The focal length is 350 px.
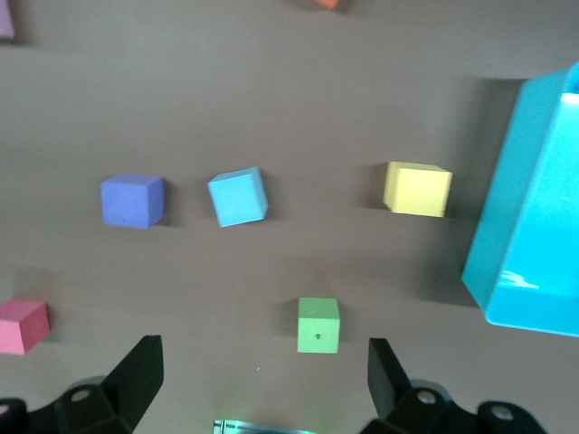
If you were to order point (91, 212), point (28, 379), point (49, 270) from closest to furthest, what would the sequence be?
point (91, 212) → point (49, 270) → point (28, 379)

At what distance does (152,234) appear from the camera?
54.7cm

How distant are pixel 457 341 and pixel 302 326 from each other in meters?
0.27

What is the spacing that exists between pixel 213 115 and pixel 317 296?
1.044 ft

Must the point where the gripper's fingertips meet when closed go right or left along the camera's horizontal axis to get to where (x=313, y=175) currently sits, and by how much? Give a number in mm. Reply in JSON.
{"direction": "right", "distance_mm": 42}

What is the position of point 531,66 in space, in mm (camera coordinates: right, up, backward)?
(312, 198, -451)

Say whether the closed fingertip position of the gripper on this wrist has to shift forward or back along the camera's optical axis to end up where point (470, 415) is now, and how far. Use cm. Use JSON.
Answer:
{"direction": "back", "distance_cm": 6.0}

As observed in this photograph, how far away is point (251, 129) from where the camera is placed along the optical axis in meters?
0.49

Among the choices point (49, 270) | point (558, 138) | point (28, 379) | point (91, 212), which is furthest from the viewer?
point (28, 379)

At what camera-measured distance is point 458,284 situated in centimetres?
55.0

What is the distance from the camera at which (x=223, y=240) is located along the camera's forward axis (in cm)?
54.4

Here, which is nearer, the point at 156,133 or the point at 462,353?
the point at 156,133

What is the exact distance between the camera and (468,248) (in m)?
0.53

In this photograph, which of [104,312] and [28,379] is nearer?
[104,312]

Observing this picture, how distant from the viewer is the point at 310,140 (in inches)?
19.38

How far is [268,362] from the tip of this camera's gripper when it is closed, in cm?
48.5

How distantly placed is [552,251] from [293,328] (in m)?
0.42

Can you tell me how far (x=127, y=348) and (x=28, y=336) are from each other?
0.15 m

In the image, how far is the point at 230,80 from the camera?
18.60 inches

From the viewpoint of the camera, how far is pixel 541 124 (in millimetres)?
404

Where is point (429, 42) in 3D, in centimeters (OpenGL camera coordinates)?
(17.7, 22.8, -44.8)

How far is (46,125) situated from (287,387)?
0.57 m

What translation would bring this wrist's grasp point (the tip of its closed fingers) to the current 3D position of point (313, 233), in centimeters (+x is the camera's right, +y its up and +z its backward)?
(4.4, 3.6, -37.1)

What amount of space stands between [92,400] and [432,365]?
0.61 meters

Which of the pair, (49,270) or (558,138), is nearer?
(558,138)

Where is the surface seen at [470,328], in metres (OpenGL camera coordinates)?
(0.295, -0.182, -0.573)

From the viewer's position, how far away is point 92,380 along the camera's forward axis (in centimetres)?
64.2
